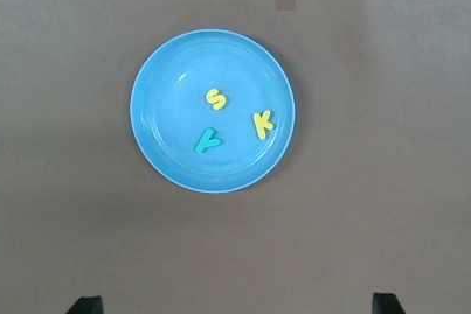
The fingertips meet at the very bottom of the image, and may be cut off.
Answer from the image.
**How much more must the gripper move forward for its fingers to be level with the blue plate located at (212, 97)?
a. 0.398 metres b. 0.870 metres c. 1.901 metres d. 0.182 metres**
a

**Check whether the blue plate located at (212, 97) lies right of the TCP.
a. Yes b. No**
b

